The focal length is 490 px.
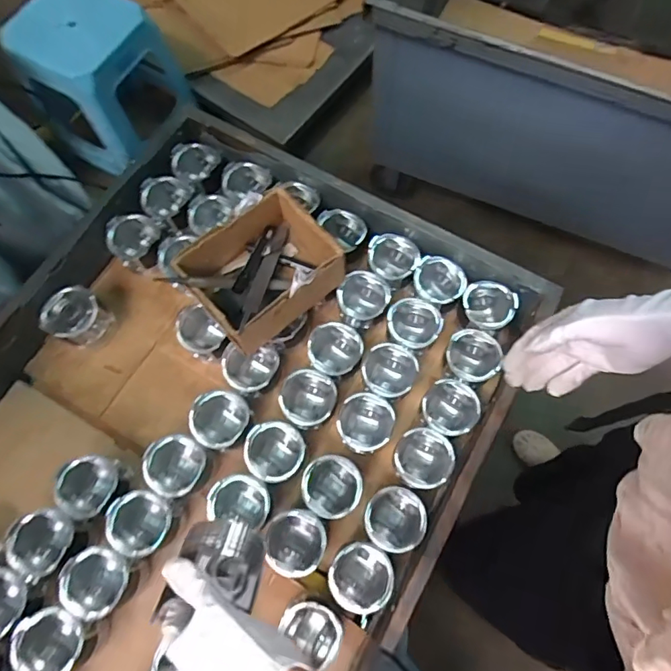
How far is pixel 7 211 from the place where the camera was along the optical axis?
30.15 inches

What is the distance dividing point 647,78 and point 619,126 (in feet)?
2.561

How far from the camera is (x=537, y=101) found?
3.215 ft

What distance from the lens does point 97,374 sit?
81.7 cm

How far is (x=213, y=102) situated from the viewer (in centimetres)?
147.2

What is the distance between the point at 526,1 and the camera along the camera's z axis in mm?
1729

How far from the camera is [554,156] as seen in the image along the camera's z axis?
1.097 metres

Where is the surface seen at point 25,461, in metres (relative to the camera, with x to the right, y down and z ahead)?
(-0.466, 0.189, 0.780)

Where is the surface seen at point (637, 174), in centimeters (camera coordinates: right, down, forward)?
(66.5, -35.5, 104.1)

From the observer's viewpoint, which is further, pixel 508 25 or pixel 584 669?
pixel 508 25

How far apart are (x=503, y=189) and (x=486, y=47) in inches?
16.32

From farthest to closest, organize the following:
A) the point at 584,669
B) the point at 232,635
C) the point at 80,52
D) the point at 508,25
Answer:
the point at 508,25
the point at 80,52
the point at 584,669
the point at 232,635

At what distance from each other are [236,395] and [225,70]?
45.60 inches

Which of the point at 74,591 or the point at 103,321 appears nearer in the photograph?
the point at 74,591

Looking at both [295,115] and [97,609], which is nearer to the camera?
[97,609]

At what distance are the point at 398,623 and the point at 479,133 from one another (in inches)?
40.15

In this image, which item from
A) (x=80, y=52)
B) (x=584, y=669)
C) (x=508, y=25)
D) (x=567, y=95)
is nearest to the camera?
(x=584, y=669)

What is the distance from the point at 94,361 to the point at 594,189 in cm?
112.1

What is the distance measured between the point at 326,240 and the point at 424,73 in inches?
23.33

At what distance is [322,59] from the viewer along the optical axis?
1567 millimetres

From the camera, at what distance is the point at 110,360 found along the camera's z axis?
830 mm

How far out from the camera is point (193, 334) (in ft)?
2.624

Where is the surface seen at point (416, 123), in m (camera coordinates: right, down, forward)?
(0.202, -0.526, 1.204)
